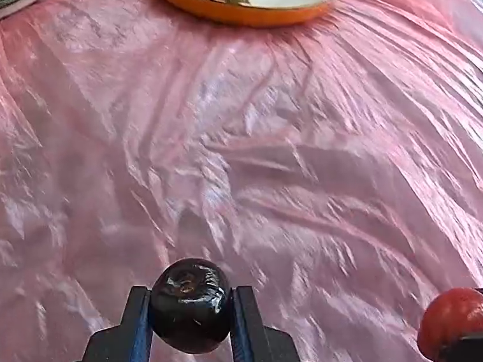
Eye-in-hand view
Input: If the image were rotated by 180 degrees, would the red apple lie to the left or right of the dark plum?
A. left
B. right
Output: A.
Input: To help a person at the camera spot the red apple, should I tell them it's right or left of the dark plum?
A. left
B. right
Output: B.
